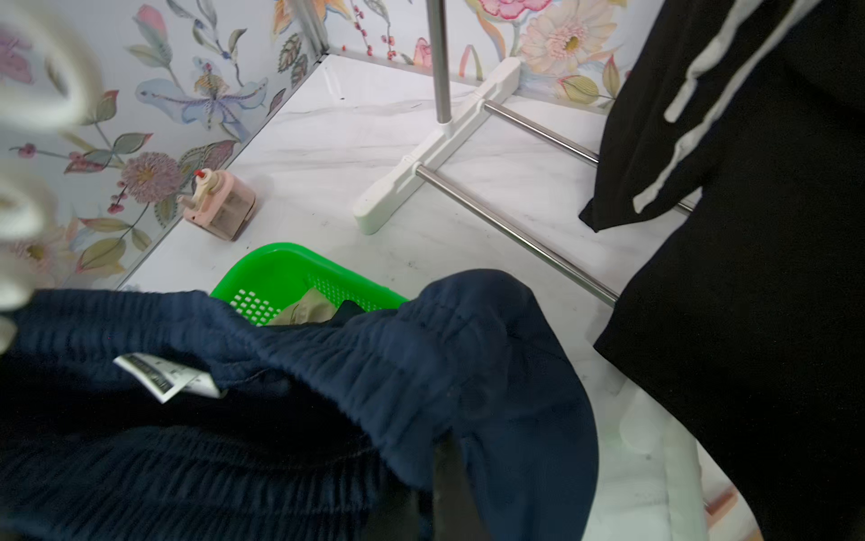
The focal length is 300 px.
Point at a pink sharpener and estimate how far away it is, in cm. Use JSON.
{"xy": [222, 203], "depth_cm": 44.2}
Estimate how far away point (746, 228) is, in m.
0.205
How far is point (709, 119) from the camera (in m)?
0.219
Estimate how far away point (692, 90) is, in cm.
23.9
